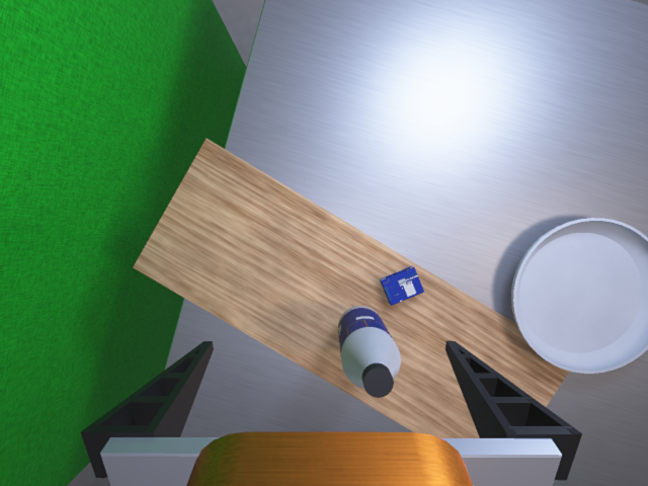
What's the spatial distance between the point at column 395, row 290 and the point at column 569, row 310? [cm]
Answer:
26.3
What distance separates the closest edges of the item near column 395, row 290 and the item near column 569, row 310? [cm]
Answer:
12.3
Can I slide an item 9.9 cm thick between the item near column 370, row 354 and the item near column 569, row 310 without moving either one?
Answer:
Yes
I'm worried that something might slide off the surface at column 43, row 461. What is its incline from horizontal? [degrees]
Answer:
90
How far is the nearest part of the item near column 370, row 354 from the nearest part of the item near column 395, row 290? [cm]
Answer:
2.3
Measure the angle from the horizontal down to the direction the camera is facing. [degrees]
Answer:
87
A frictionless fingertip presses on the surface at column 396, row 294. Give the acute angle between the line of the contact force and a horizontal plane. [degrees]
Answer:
90
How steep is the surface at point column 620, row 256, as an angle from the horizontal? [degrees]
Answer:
0
